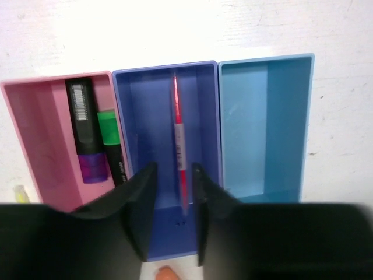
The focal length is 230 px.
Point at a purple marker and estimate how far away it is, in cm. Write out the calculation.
Position in the image: (88, 134)
Opposite edges: (74, 132), (99, 128)
Size in pixels = √((99 − 74)² + (132 − 128)²) = 25 px
True size ≈ 2.4 cm
Distance = focal length × true size ÷ size in pixels = 230 × 2.4 ÷ 25 = 22.1 cm
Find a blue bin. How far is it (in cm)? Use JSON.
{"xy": [143, 116], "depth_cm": 23.7}
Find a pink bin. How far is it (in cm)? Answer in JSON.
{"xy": [41, 134], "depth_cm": 19.2}
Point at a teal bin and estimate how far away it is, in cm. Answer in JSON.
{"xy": [256, 116], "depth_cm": 25.2}
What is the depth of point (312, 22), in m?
0.232
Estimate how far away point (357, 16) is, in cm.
23.5
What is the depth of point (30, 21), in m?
0.203
